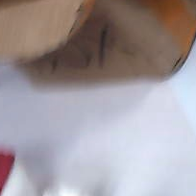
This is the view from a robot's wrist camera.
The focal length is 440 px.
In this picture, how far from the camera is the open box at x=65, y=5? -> 348 mm
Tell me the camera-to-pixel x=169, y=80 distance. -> 430 mm
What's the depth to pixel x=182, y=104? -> 397 mm
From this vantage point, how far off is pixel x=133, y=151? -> 384 mm
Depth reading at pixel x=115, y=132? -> 412 mm
